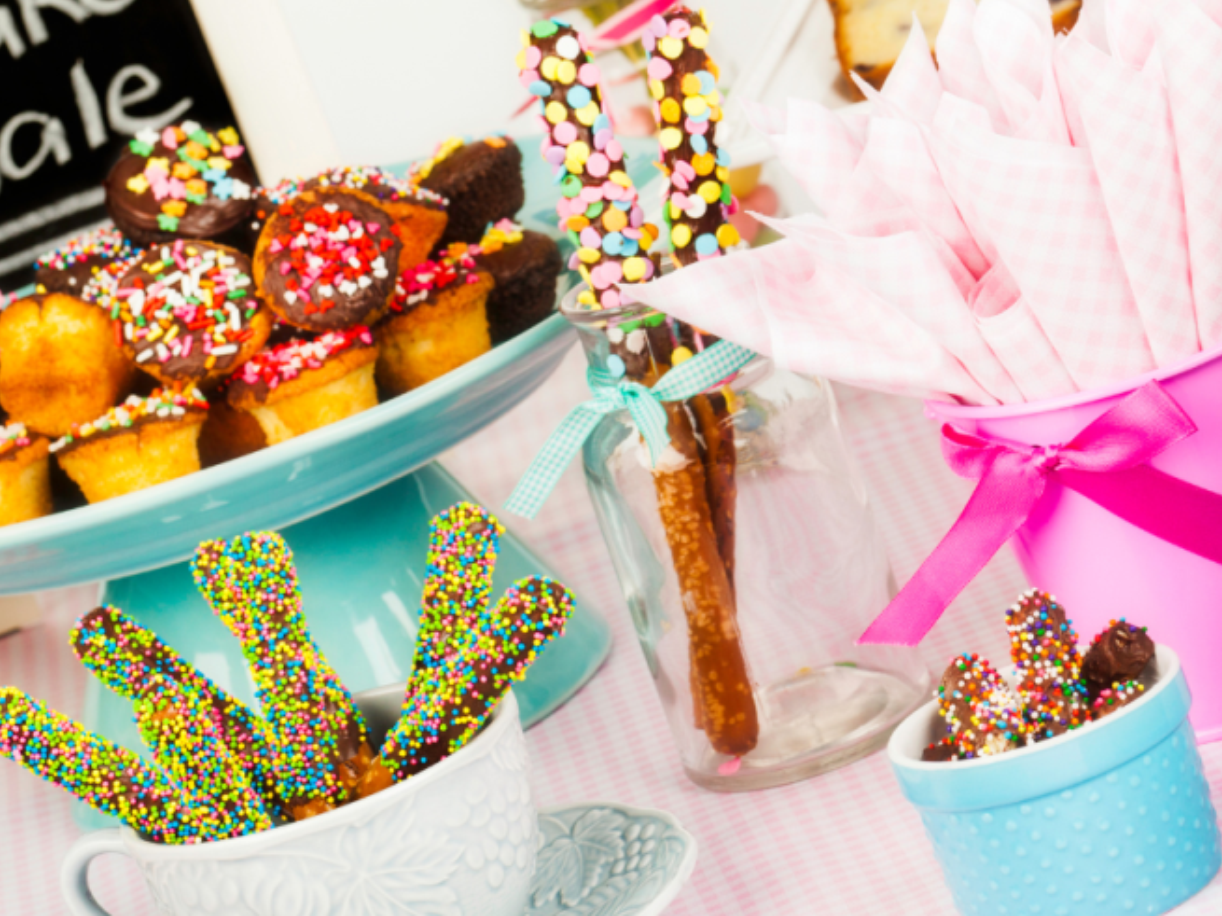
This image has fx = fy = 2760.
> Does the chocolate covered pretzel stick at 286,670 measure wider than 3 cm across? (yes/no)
No
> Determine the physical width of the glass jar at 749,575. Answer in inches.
I'd estimate 2.9 in.
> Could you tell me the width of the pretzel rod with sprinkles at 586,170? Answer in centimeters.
Around 1.9 cm, I'd say.
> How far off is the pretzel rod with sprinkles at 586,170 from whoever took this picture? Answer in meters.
Depth: 0.734 m.
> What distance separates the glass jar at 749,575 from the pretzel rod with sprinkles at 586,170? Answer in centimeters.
About 12.5 cm.
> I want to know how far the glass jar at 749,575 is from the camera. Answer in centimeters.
It's 76.6 cm away.
